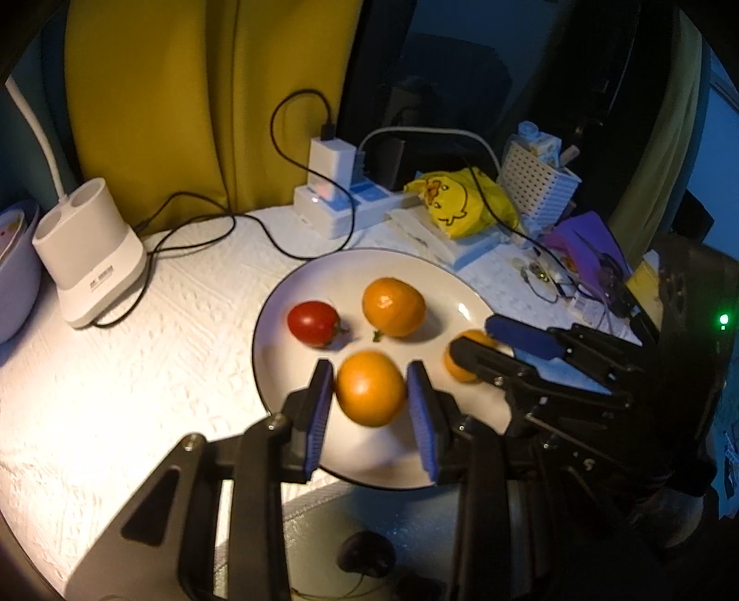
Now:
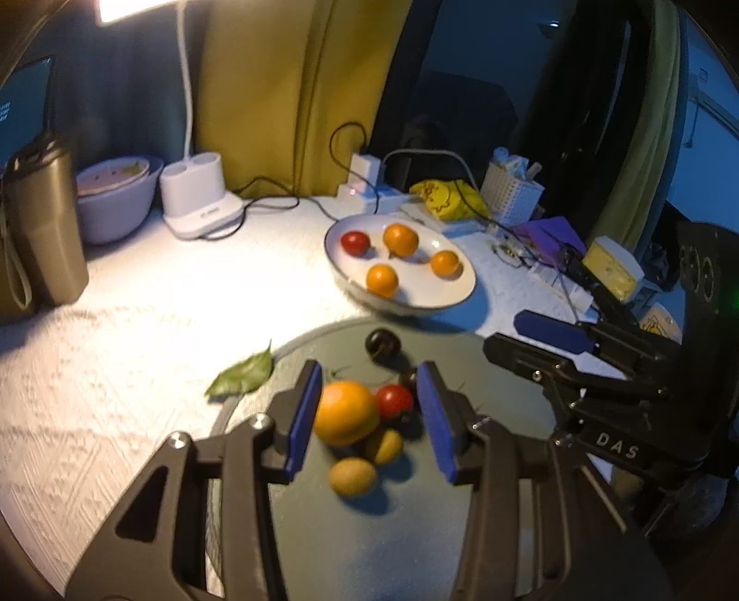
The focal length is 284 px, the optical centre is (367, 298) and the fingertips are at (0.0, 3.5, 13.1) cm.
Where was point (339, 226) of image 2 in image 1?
[287, 287]
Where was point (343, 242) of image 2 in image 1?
[293, 327]
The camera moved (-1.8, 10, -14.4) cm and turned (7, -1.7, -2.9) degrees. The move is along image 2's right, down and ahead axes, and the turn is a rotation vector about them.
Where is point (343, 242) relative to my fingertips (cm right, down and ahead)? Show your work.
Same point in image 1: (293, 327)
Lens distortion: small
With the camera's turn undone = (293, 327) rotated by (-7, 1.7, 2.9) degrees = (298, 359)
Shift in y = 359 − 242 = 117 px
Pixels from centre = 359 − 298 = 61 px
Depth = (focal length × move down − pixels from centre × move ahead) ÷ shift = (284 × 10 − 61 × (-14.4)) ÷ 117 = (2840 − (-878.4)) ÷ 117 = 3718.4 ÷ 117 = 31.8 cm
Right of the camera = (x − centre x) × depth ÷ focal length = (343 − 367) × 31.8 ÷ 284 = -2.7 cm
Down from the camera = (y − centre y) × depth ÷ focal length = (242 − 298) × 31.8 ÷ 284 = -6.3 cm
Offset = (right, down, depth) − fingertips = (-2.7, -6.3, 31.8) − (0.0, 3.5, 13.1) = (-2.7, -9.8, 18.7) cm
Between the fingers? no
